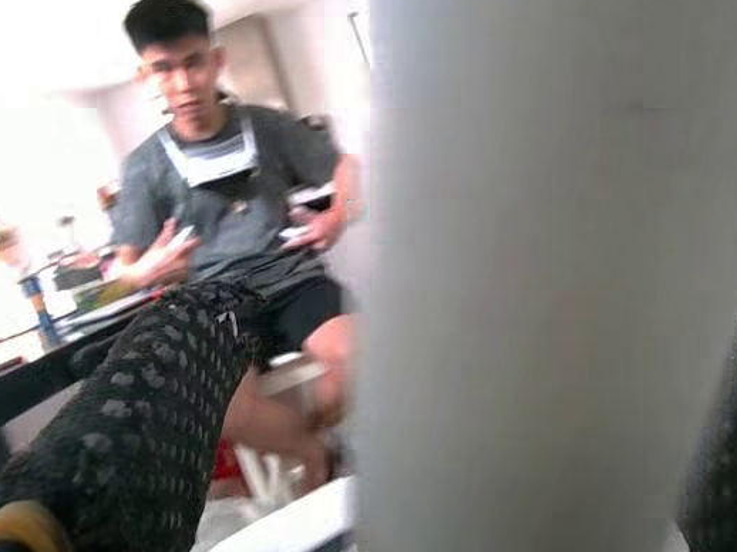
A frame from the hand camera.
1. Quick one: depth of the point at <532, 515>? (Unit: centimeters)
The point at <532, 515> sits about 4.4cm away.
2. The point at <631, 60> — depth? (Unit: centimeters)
Roughly 3.0cm from the viewpoint.
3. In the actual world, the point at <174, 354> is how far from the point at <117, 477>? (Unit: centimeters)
Roughly 1.6cm.
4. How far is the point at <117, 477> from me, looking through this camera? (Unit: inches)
Close to 2.3in.
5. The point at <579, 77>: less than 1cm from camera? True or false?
false
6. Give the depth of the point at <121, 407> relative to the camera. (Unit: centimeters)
Maybe 6.2cm.
